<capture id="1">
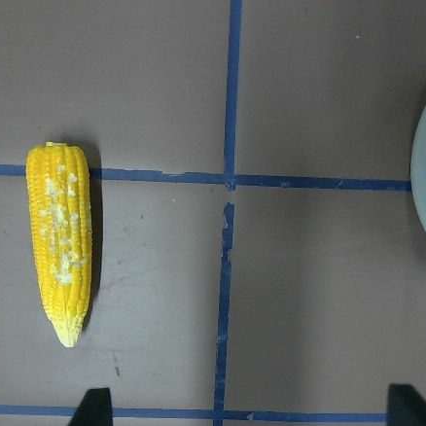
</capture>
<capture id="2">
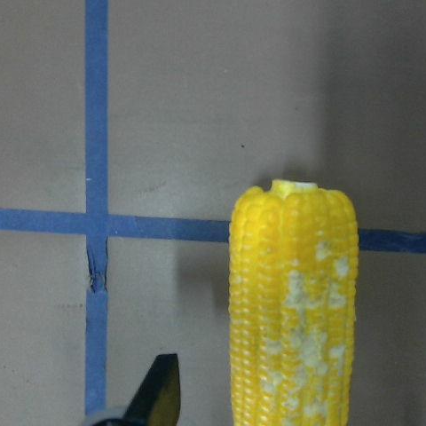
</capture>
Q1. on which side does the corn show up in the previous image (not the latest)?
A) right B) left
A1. B) left

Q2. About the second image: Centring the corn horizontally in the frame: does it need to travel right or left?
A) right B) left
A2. B) left

